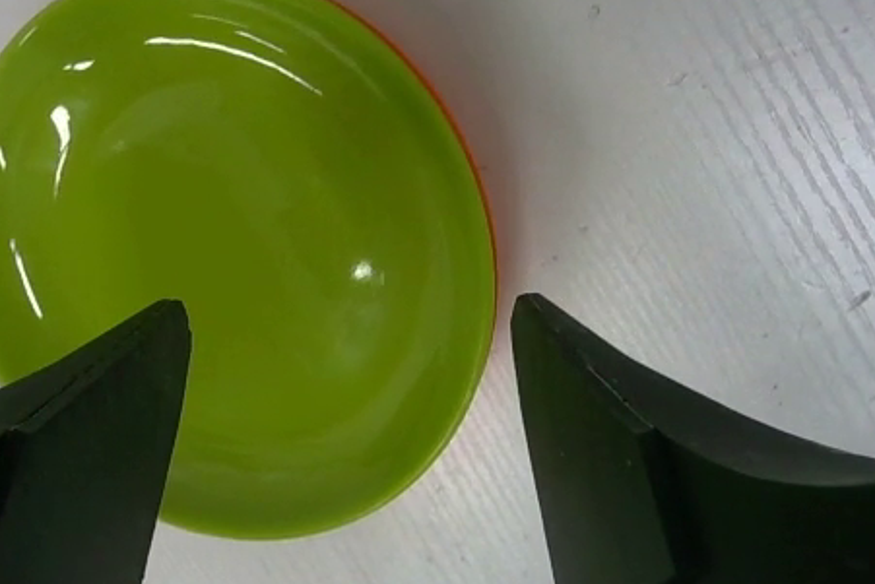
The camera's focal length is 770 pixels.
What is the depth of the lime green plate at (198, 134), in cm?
19.4
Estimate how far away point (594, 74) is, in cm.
17.7
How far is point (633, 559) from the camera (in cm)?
8.1
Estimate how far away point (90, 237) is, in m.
0.215
